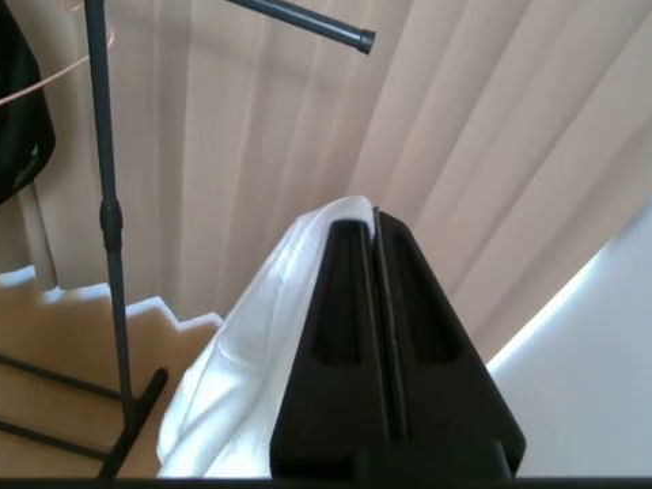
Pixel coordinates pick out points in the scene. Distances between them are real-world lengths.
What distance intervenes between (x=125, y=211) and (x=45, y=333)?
507 mm

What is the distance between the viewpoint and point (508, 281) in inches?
45.38

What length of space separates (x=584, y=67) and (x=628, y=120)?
14.6 cm

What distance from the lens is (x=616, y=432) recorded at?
816mm

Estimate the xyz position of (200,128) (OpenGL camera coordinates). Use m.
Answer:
(-0.288, 0.266, -1.004)

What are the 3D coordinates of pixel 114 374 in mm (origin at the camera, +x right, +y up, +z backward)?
(-636, -392, -1313)

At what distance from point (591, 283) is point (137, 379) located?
128.2 cm

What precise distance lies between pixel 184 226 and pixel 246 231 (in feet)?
0.550

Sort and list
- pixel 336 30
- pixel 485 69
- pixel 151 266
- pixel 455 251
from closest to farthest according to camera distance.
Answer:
1. pixel 336 30
2. pixel 485 69
3. pixel 455 251
4. pixel 151 266

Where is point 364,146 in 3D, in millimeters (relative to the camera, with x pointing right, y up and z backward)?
(85, 214, -950)

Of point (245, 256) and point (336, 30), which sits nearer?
point (336, 30)

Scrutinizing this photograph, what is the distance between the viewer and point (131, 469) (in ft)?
3.734

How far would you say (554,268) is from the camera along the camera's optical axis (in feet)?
3.557

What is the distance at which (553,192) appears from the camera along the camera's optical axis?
3.121 ft

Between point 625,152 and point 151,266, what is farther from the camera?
point 151,266

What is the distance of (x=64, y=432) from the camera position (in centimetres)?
116.8

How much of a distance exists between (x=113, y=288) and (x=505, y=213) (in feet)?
2.789

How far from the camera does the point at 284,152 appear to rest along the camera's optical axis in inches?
39.53

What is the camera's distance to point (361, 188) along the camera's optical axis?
1.031m

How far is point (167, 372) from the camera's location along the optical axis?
4.417ft

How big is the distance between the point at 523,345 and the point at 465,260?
0.324 m

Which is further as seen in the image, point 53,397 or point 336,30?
point 53,397

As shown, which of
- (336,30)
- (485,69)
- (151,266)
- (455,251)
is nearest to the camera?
(336,30)
